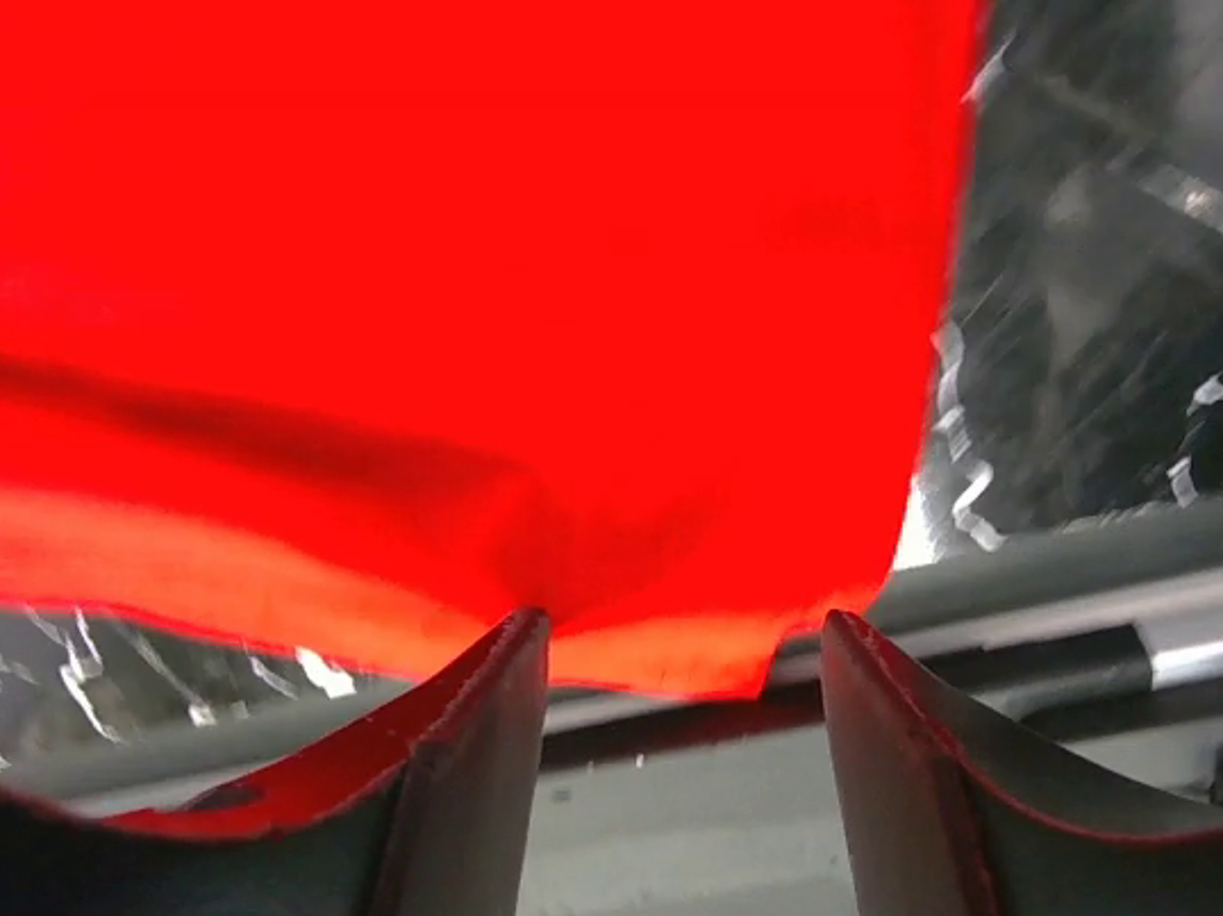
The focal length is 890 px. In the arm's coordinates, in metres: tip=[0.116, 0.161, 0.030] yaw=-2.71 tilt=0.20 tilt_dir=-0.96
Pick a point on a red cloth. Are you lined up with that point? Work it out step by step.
Red cloth: pixel (408, 303)
Spot straight below the gripper: (689, 516)
Offset right in the image ≈ -0.047 m
Offset up in the image ≈ 0.044 m
Image right, in the arm's axes = (cos(yaw), sin(yaw)) = (cos(-2.71), sin(-2.71)) = (-0.908, -0.418)
Image up, in the arm's axes = (-sin(yaw), cos(yaw)) = (0.418, -0.908)
Move = offset right × image right + offset up × image up = -0.047 × (-0.908, -0.418) + 0.044 × (0.418, -0.908) = (0.061, -0.020) m
New position = tip + move = (0.116, 0.161) + (0.061, -0.020) = (0.177, 0.141) m
Distance to move = √(0.061² + (-0.020)²) = 0.064 m
Lined up (within 0.02 m)? 0.064 ≥ 0.02, so no
